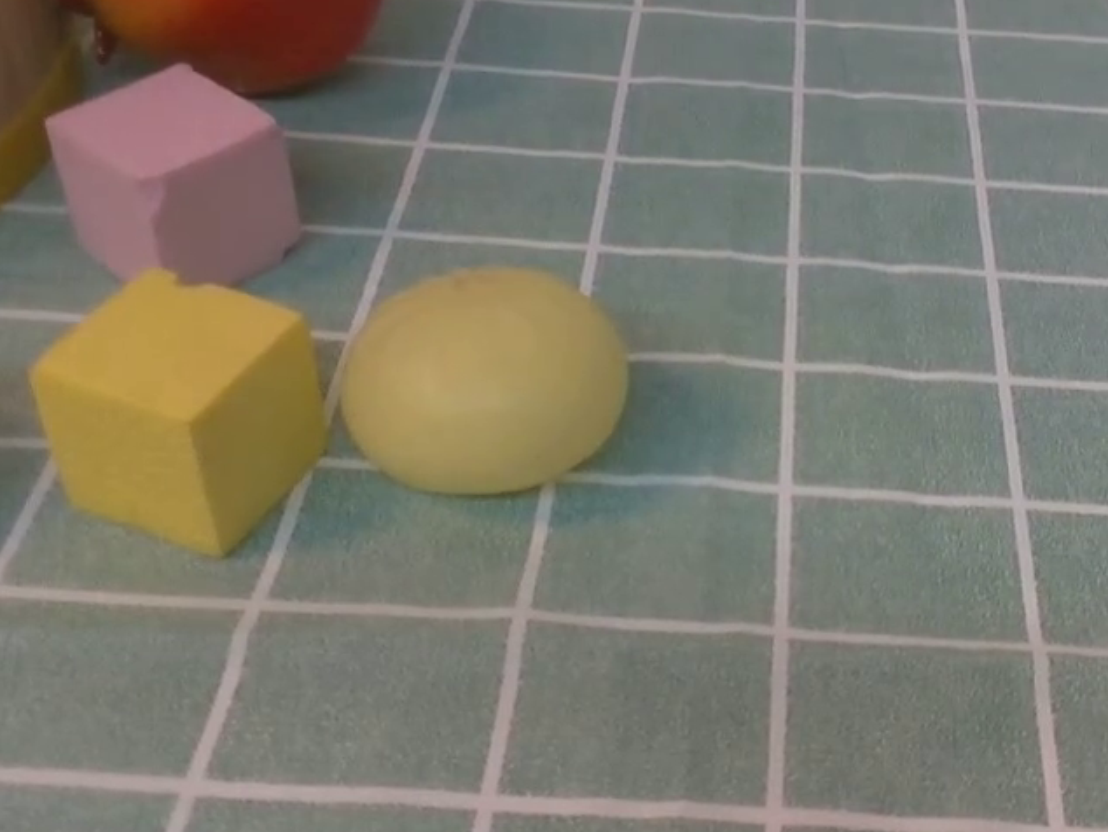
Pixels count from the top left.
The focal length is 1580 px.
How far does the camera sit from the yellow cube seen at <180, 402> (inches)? 11.1 in, roughly.
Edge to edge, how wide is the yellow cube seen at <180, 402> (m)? Around 0.054 m, I'd say.
